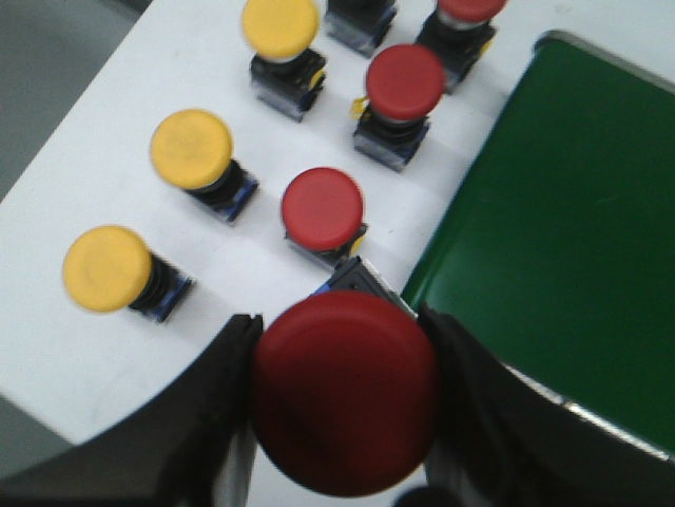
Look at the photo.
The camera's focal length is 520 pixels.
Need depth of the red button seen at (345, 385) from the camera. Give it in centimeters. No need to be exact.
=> 10 centimeters
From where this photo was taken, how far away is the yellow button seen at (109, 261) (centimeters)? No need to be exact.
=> 23 centimeters
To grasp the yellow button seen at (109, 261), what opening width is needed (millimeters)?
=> 37 millimeters
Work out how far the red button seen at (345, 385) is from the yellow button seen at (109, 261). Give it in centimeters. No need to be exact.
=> 16 centimeters
